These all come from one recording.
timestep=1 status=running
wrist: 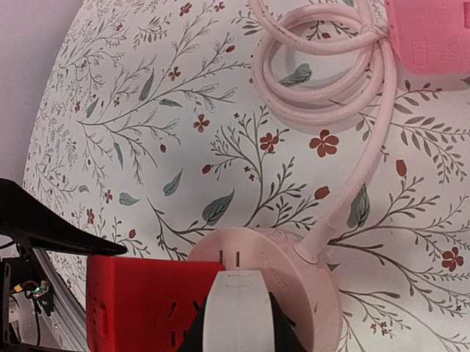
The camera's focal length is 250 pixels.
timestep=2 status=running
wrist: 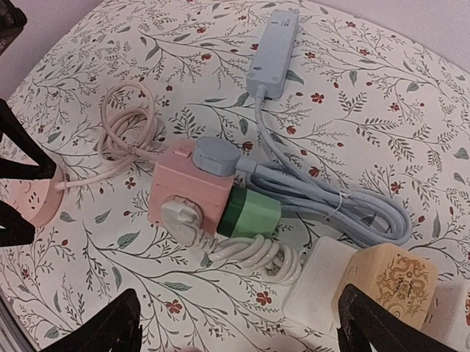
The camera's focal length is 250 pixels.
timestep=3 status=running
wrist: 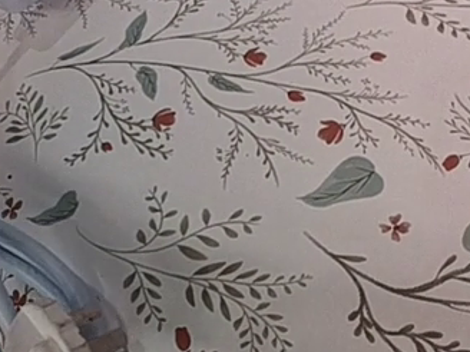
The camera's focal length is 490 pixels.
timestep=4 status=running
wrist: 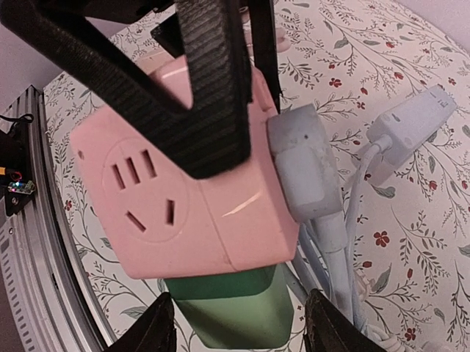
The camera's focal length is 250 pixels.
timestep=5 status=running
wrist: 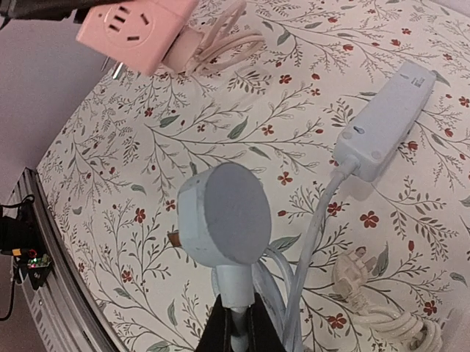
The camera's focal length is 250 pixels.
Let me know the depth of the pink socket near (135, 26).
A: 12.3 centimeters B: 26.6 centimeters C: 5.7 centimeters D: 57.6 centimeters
A: 12.3 centimeters
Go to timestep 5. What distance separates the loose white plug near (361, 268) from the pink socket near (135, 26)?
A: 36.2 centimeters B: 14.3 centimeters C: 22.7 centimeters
C: 22.7 centimeters
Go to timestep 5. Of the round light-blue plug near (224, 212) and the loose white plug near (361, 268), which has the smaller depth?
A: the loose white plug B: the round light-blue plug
B: the round light-blue plug
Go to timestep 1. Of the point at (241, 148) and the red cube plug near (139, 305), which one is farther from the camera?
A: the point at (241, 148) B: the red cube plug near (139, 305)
A: the point at (241, 148)
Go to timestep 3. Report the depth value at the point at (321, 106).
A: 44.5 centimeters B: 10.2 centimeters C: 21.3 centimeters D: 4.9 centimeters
C: 21.3 centimeters
